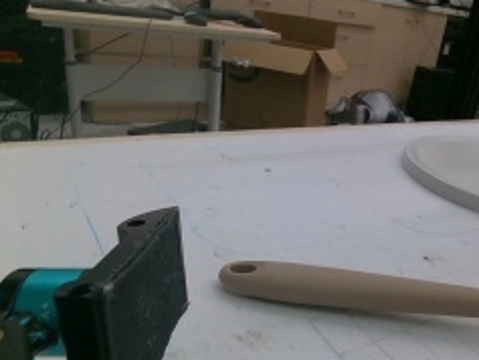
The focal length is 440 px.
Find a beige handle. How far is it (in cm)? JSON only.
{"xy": [285, 282], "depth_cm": 20.8}
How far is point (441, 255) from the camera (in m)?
0.27
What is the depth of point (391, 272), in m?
0.25
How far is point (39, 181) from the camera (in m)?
0.30
